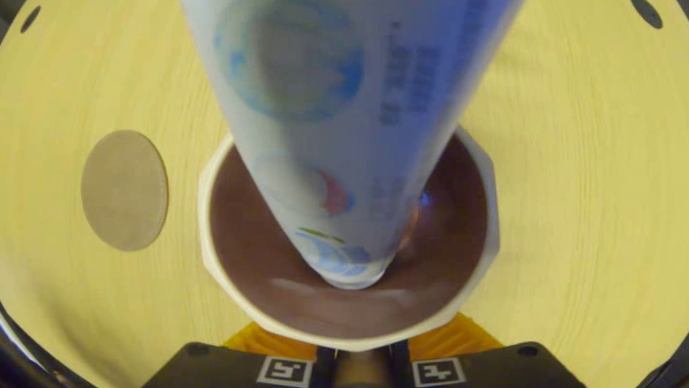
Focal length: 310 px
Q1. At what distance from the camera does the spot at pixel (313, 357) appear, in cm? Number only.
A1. 8.5

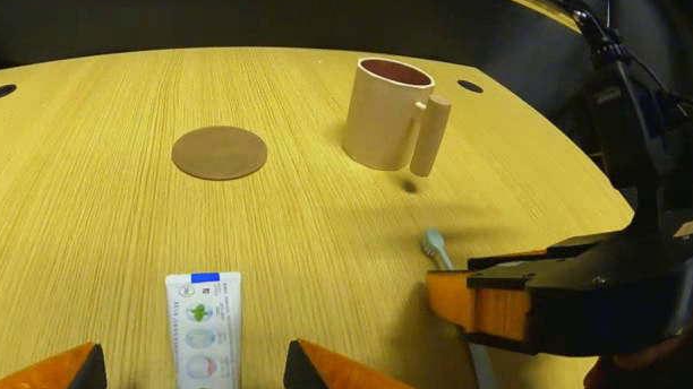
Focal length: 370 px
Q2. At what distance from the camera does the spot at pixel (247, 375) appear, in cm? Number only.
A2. 16.9

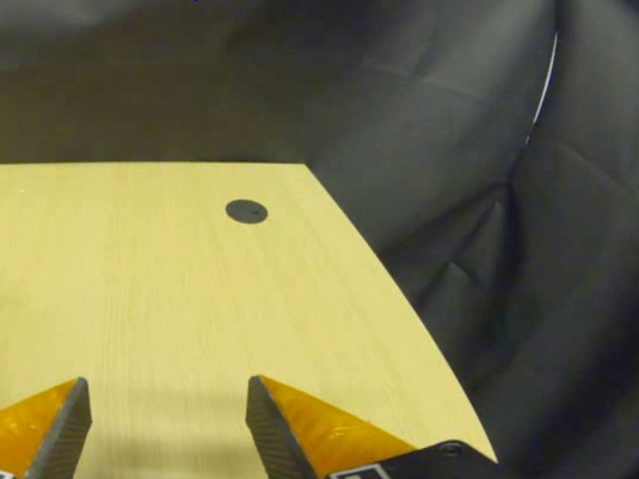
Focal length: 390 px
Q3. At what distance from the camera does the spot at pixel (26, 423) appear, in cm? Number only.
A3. 8.1

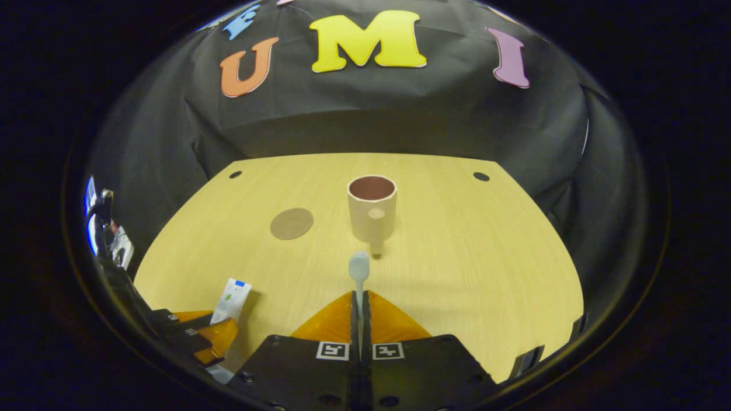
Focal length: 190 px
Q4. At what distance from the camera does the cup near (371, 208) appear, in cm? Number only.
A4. 26.0

